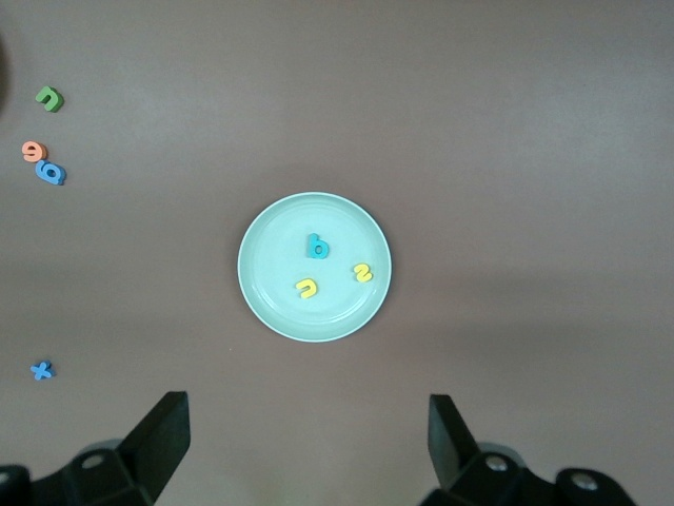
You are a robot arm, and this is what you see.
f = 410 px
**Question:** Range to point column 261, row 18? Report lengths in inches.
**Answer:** 19.5 in

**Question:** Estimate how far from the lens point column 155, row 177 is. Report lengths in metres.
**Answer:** 0.532 m

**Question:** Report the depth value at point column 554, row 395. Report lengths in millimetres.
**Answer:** 588 mm

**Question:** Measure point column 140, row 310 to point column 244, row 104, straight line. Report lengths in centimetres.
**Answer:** 31.5 cm

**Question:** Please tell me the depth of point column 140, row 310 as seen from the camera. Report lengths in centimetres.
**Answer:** 56.7 cm

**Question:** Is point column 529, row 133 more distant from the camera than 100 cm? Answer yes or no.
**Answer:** No

